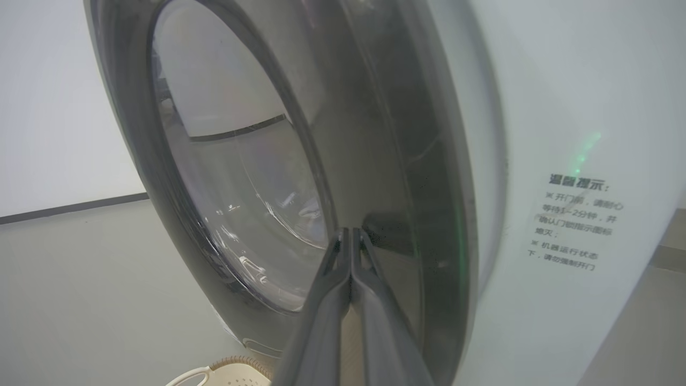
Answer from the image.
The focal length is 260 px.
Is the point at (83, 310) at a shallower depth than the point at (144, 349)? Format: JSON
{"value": false}
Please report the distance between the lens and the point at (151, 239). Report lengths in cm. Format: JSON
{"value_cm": 105.6}
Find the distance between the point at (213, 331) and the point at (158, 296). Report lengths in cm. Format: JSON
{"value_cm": 28.1}
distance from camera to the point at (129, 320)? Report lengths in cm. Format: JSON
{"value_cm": 71.1}
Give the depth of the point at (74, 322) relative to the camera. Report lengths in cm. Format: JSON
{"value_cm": 71.8}
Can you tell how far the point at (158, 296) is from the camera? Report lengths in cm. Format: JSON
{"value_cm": 78.7}
